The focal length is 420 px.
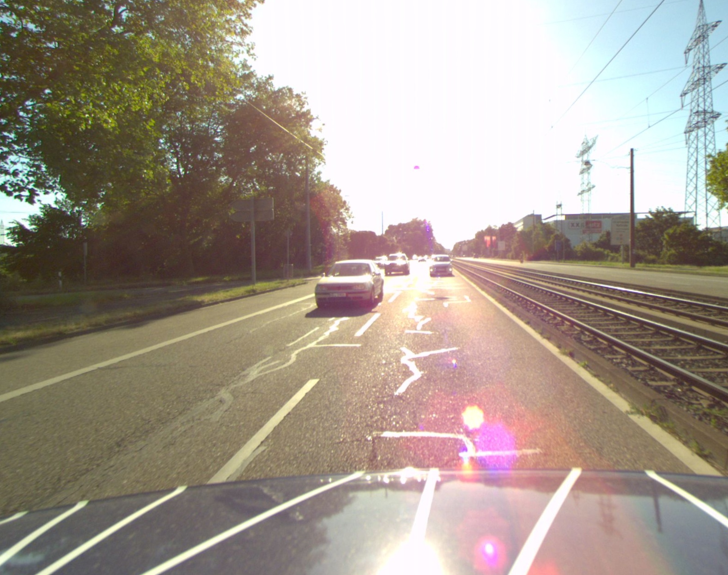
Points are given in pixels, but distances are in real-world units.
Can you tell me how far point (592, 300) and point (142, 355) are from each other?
12068 millimetres

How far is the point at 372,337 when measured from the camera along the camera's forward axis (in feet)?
28.2

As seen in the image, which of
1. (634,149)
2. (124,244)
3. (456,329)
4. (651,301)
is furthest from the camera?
(634,149)

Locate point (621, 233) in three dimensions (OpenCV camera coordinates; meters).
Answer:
(31.41, -6.54, 46.27)

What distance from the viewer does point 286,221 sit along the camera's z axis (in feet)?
167

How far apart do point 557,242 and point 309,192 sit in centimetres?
5070

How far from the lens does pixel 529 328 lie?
8.27 meters

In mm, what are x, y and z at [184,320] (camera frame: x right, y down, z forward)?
(-4774, 864, 12735)

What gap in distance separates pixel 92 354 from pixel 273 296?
10.2 metres

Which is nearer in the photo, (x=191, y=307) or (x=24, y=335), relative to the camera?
(x=24, y=335)

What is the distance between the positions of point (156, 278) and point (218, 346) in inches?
1142

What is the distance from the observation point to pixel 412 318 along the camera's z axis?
35.9ft

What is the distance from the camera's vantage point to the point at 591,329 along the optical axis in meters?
8.61

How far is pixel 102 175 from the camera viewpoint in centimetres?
1359

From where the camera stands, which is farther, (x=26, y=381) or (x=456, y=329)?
(x=456, y=329)

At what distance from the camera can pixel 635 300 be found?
13.5m

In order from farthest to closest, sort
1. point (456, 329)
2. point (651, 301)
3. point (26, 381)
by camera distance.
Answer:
point (651, 301), point (456, 329), point (26, 381)

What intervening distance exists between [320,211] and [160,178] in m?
29.5

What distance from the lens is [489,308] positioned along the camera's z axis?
11753 mm

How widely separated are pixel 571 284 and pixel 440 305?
36.7ft

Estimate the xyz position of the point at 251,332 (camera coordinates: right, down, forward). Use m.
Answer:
(-2.41, 0.98, 10.18)

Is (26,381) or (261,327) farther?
(261,327)

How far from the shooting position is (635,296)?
1426 cm
